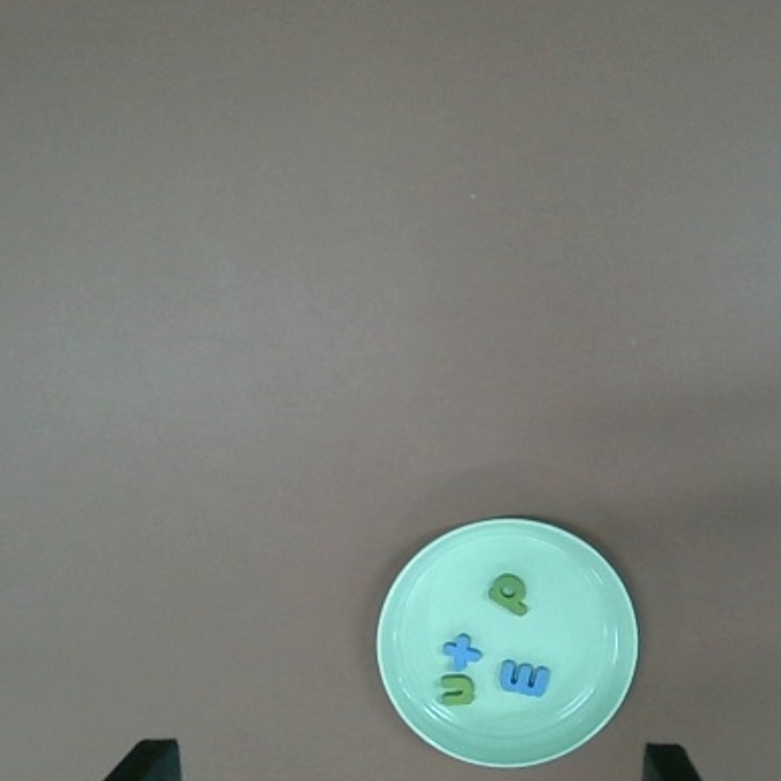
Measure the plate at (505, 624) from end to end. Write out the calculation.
Actual size ≈ 19.9 cm
Edge pixels: (378, 642), (636, 642)
Size in the image = 636 - 378 = 258 px
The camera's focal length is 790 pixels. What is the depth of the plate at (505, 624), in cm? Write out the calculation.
Distance = focal length × actual size / size in the image = 790 × 19.9 / 258 = 60.9 cm
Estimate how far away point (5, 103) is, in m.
0.57
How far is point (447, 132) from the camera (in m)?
0.57
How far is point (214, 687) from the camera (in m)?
0.64
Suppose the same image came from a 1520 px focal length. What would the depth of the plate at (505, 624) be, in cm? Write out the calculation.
Distance = focal length × actual size / size in the image = 1520 × 19.9 / 258 = 117.2 cm
